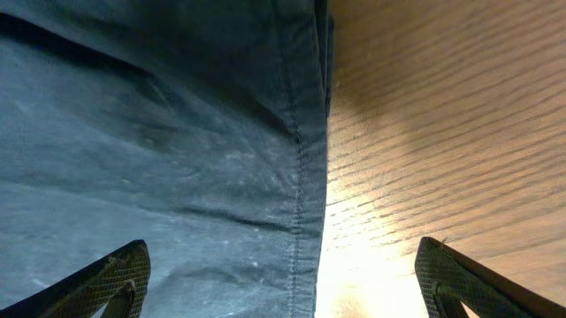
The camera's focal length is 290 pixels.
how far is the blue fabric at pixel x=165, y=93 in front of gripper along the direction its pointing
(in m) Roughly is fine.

Around 0.05 m to go.

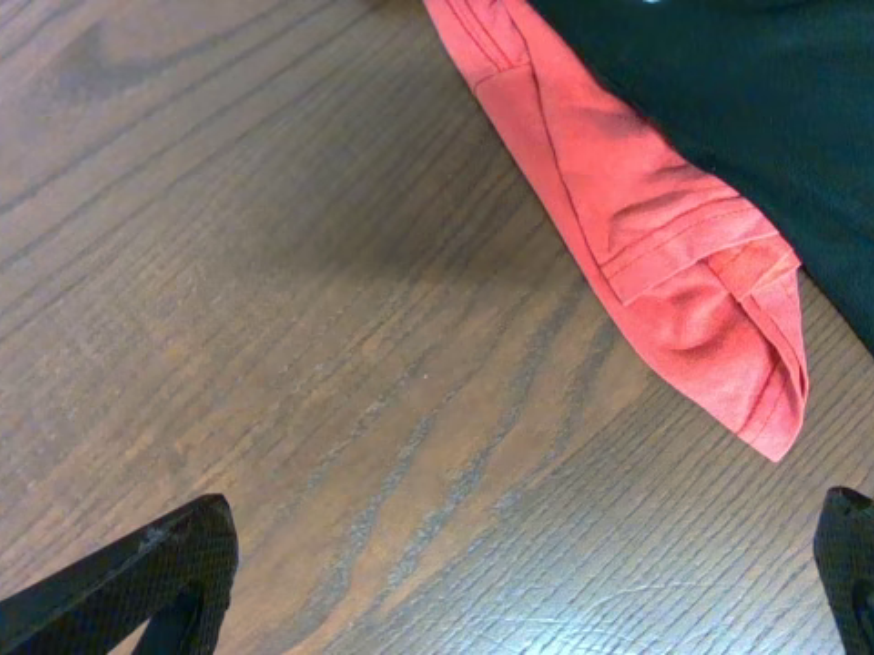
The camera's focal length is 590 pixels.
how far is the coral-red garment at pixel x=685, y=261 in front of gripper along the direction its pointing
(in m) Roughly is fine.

Around 0.13 m to go.

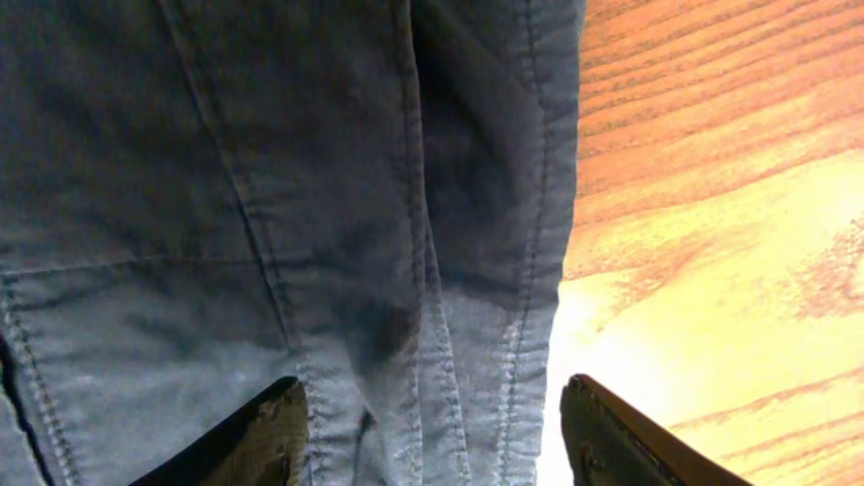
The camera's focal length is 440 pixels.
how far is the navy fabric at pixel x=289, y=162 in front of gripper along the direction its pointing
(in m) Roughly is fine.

Around 0.03 m to go.

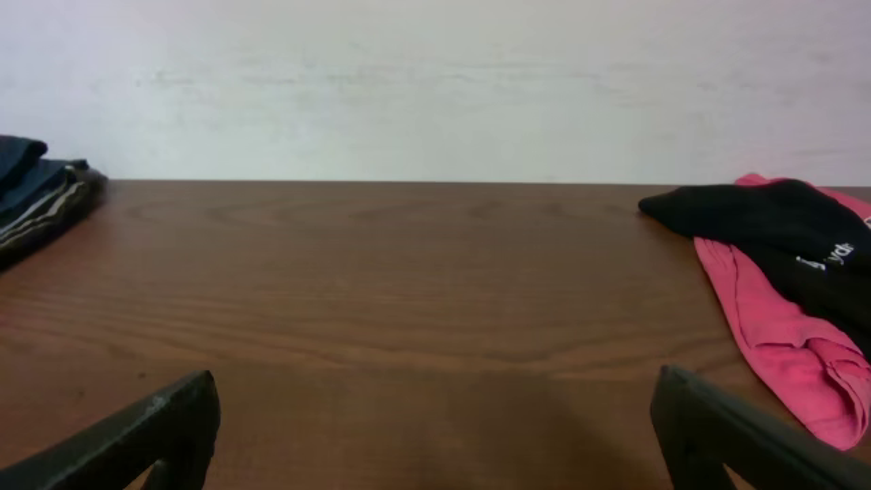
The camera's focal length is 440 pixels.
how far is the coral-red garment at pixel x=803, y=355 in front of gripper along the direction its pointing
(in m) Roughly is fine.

Around 0.17 m to go.

